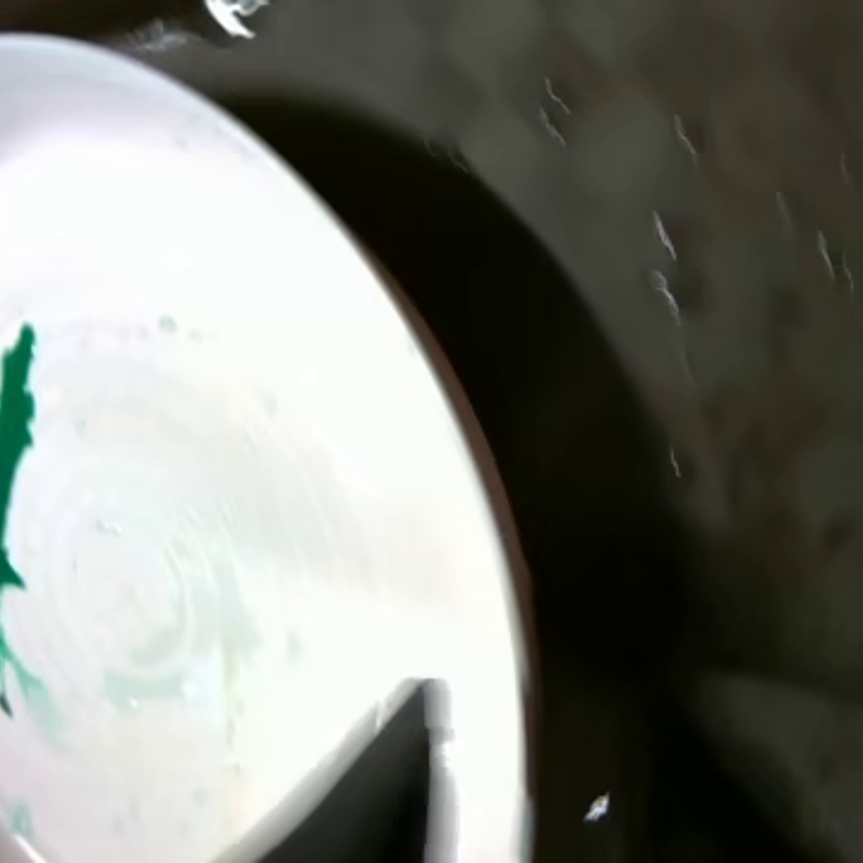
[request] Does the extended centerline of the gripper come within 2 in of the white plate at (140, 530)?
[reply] No
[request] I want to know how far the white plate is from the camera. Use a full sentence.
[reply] From where the picture was taken, the white plate is about 5.3 in away.
